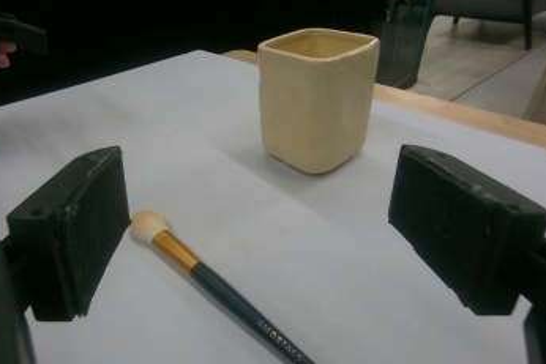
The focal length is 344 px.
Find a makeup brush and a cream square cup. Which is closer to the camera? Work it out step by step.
Makeup brush: at (217, 287), depth ≈ 21.6 cm
Cream square cup: at (316, 97), depth ≈ 26.9 cm
Comparison: 21.6 < 26.9
Answer: makeup brush
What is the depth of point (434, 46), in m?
2.790
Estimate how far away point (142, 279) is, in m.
0.237
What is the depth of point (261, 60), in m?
0.298
